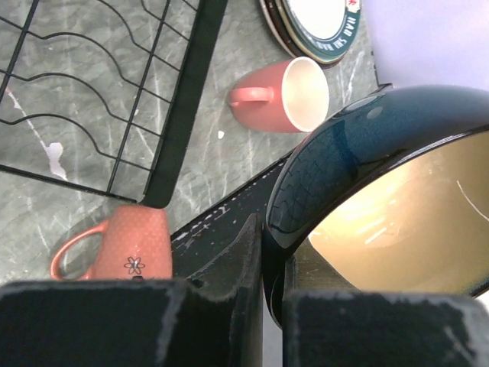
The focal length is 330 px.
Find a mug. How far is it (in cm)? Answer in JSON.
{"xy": [277, 99], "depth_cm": 34.4}
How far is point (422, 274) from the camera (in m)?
0.162
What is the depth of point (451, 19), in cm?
61.3
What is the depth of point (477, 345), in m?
0.031
